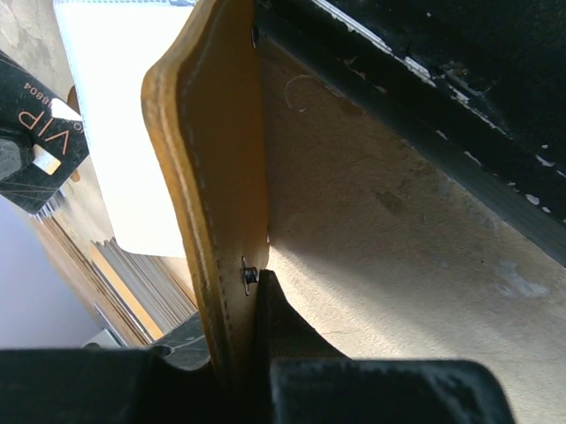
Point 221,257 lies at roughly 7 cm from the camera.
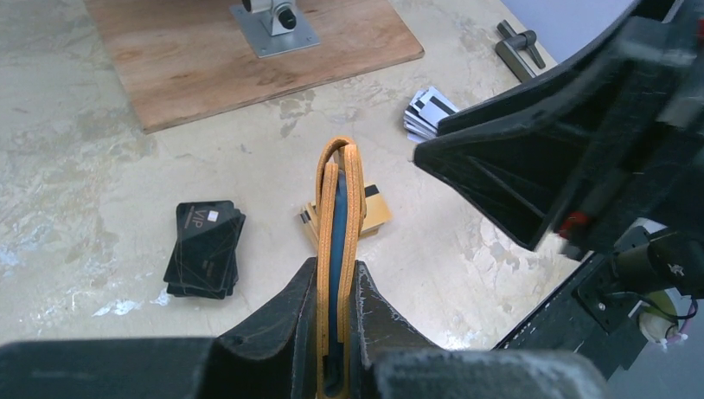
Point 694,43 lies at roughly 10 cm from the camera.
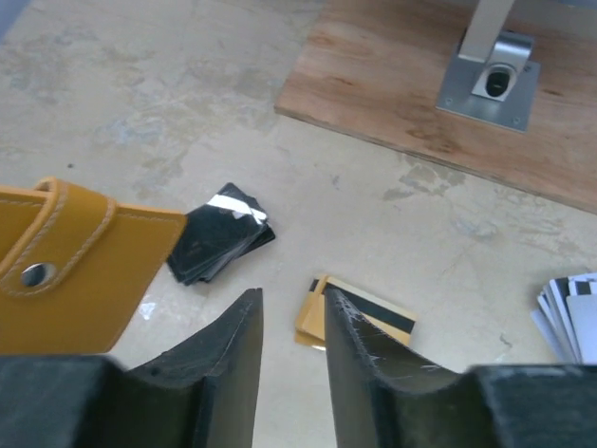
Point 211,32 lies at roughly 53 cm from the camera.
